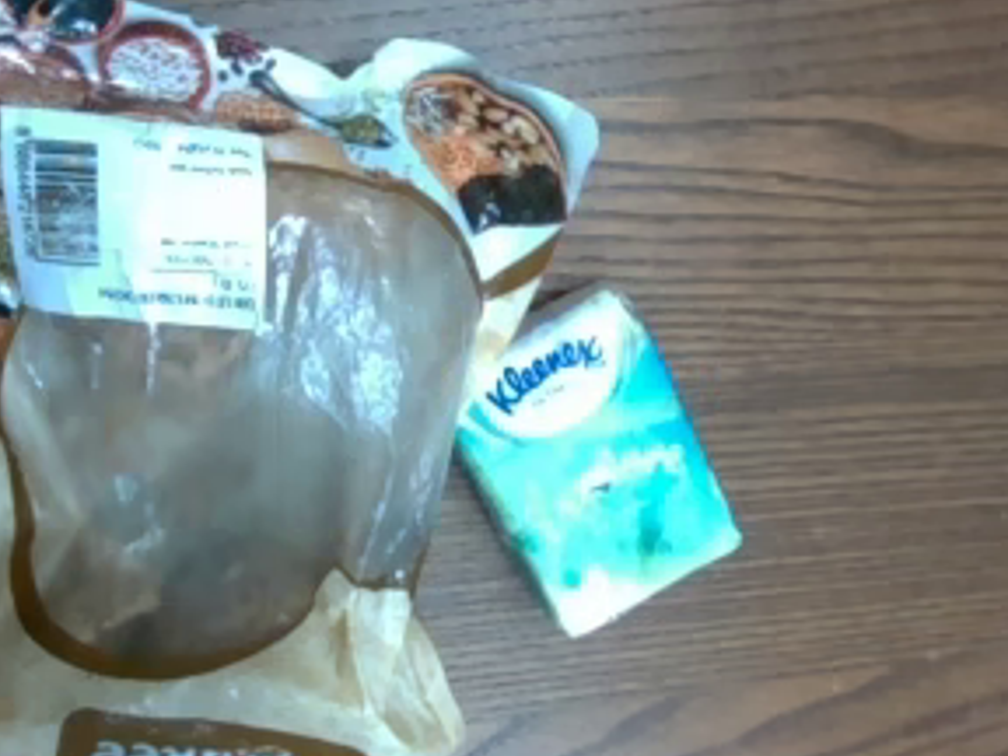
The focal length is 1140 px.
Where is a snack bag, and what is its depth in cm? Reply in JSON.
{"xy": [225, 239], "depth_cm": 22.1}
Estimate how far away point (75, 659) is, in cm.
25.0
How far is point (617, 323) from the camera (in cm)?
27.2
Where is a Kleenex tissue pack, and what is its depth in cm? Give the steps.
Pixel: (575, 439)
Edge pixels: (521, 333), (662, 587)
Apparent size = sqrt((662 - 521)^2 + (587 - 333)^2) = 291 px
Real size ≈ 7.3 cm
Distance from the camera = focal length * real size / apparent size = 1140 * 7.3 / 291 = 28.6 cm
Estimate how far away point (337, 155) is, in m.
0.229
